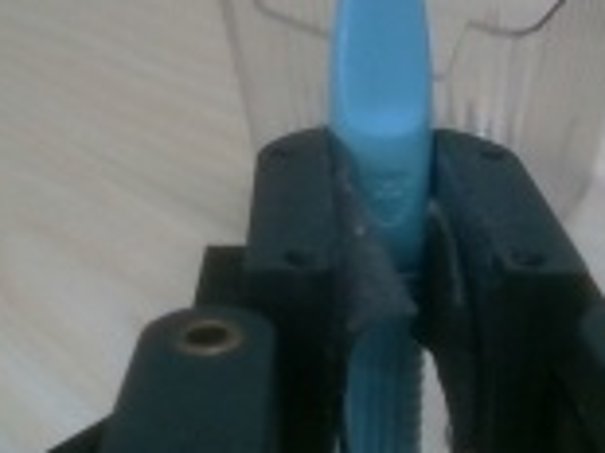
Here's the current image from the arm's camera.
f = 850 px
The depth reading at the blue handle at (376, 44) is 81 millimeters.
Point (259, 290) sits 72 millimeters from the camera.
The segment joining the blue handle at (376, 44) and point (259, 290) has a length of 27 millimeters.
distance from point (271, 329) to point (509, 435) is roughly 22 millimeters
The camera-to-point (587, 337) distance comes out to 67 millimeters.
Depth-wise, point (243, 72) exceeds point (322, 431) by 196 millimeters.
